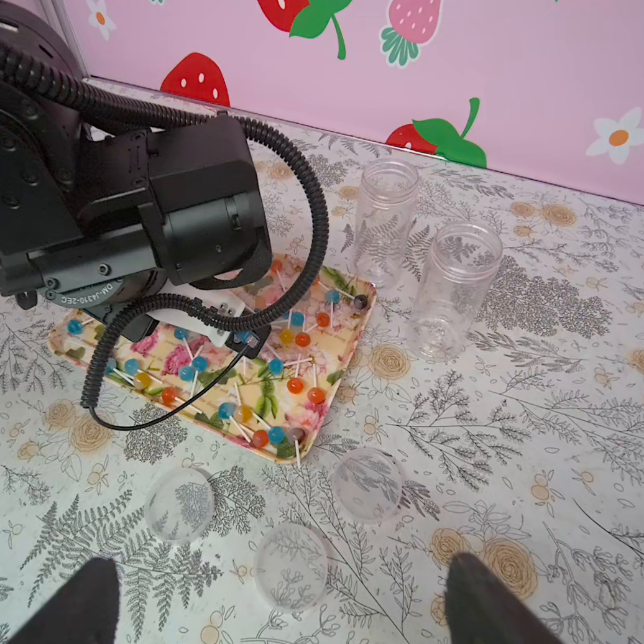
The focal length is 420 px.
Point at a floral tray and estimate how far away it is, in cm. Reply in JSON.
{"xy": [283, 408], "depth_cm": 38.8}
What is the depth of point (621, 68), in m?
0.467
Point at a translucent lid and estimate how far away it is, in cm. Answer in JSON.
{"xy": [179, 506], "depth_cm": 34.7}
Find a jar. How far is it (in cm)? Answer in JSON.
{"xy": [461, 265], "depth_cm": 34.3}
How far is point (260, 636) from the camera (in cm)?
29.5
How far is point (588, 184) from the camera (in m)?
0.556
